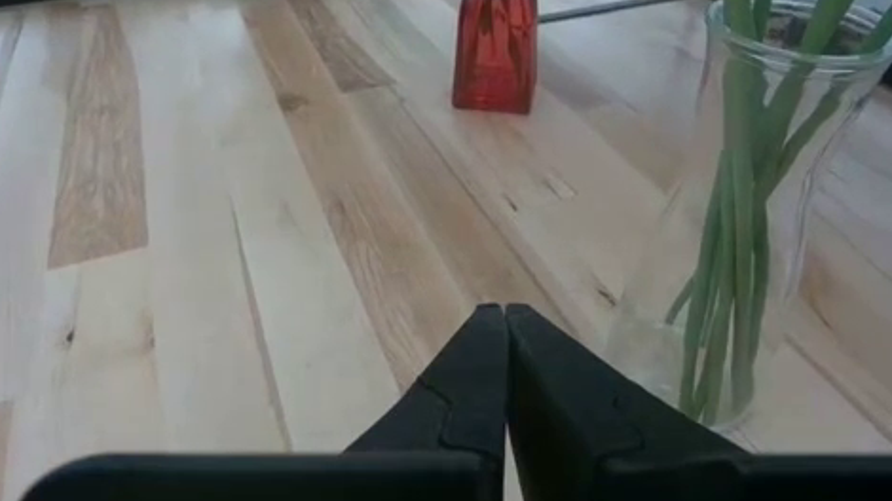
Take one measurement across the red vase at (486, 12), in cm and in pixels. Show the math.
Real size ≈ 4.6 cm
Edge pixels: (459, 10), (535, 17)
Size in pixels = √((535 − 459)² + (17 − 10)²) = 76 px
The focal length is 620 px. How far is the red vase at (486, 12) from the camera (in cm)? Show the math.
Distance from the camera = focal length × real size ÷ size in pixels = 620 × 4.6 ÷ 76 = 37.5 cm
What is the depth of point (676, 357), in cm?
23.3
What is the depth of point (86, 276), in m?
0.288
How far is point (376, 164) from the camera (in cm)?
35.9
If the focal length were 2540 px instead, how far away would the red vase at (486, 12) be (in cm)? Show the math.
Distance from the camera = focal length × real size ÷ size in pixels = 2540 × 4.6 ÷ 76 = 153.7 cm
